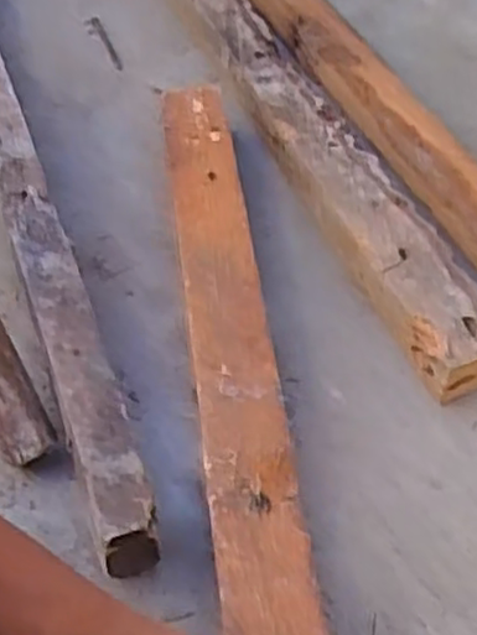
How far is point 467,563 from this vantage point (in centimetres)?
55.0

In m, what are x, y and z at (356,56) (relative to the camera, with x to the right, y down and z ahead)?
(0.119, -0.262, 0.871)

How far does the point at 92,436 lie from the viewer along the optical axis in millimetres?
555

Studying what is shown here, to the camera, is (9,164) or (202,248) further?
(9,164)

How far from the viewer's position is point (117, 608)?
378 millimetres

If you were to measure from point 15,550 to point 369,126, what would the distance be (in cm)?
58.6

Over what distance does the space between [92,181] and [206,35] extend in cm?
23.6

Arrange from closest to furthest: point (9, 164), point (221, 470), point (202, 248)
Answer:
point (221, 470), point (202, 248), point (9, 164)

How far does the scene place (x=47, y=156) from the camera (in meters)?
0.854

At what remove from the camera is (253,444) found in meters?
0.557

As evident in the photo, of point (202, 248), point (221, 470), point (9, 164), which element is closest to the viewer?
point (221, 470)

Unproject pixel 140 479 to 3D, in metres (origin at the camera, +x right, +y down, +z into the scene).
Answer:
(-0.062, 0.103, 0.540)

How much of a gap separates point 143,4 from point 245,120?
0.271 metres

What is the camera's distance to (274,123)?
808 mm

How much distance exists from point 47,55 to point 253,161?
33.0cm

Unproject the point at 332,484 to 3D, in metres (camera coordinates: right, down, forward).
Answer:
(0.066, 0.118, 0.597)

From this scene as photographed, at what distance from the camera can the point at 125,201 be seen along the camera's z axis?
795 mm

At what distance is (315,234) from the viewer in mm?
746

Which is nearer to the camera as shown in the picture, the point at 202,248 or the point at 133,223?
the point at 202,248

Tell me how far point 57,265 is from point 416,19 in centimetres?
58.4

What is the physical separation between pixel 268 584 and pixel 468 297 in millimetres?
270

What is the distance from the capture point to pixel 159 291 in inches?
28.57
